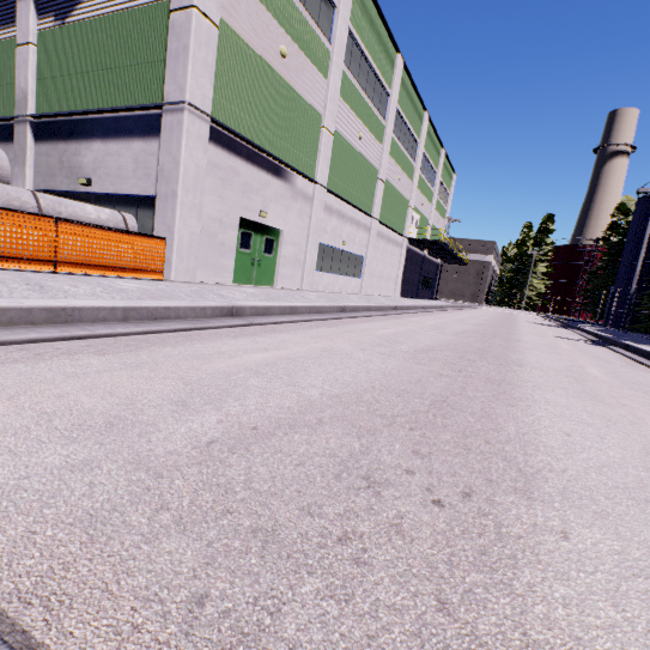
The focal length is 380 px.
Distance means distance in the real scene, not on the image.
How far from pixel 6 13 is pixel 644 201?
4559 centimetres

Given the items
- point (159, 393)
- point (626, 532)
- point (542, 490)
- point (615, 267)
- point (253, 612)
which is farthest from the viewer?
point (615, 267)

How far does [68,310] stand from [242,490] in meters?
3.41

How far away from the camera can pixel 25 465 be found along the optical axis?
61.9 inches

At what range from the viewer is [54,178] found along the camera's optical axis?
1442 centimetres

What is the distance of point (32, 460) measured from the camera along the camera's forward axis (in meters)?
1.61

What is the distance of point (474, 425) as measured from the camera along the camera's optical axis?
2861 mm

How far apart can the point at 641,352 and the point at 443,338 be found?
246 inches

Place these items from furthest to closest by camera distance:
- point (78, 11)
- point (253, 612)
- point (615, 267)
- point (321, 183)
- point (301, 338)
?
point (615, 267)
point (321, 183)
point (78, 11)
point (301, 338)
point (253, 612)

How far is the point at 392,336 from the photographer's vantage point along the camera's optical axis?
7318 millimetres

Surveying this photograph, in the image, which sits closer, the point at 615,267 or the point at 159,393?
the point at 159,393

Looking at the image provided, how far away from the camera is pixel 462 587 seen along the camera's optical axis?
4.04 ft

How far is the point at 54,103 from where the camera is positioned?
558 inches

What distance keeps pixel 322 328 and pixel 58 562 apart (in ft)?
19.8

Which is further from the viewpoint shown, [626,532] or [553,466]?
[553,466]

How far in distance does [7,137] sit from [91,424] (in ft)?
64.0

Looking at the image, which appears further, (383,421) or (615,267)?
(615,267)

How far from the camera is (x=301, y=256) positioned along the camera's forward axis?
18.5 meters

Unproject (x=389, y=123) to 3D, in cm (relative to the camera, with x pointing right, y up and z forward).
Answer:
(414, 1281, 2483)

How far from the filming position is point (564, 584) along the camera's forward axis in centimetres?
131

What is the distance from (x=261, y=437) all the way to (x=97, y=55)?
52.9ft

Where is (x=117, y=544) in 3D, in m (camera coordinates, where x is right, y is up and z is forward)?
(-0.66, -0.70, 1.21)

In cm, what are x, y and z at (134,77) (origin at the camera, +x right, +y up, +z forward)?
(-595, 774, 1229)
